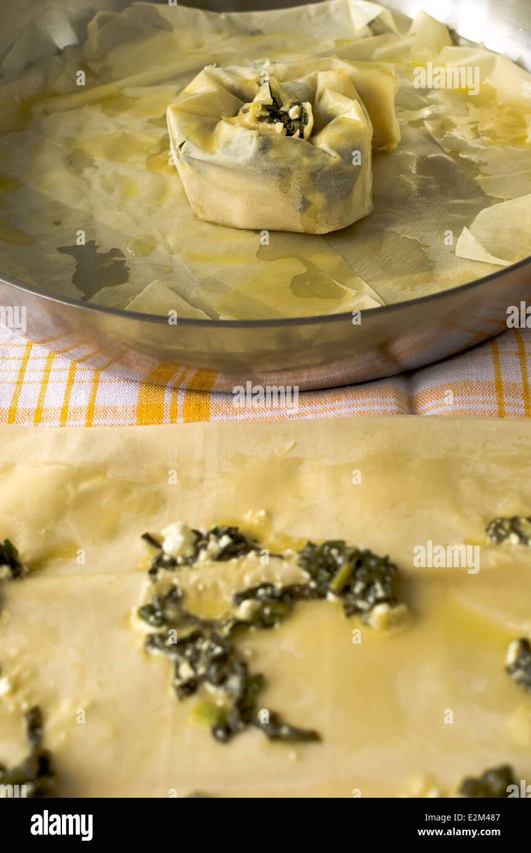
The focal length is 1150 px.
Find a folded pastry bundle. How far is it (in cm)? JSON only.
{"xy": [283, 142], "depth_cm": 49.9}
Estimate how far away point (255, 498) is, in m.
0.42
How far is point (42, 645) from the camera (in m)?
0.39
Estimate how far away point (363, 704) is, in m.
0.37
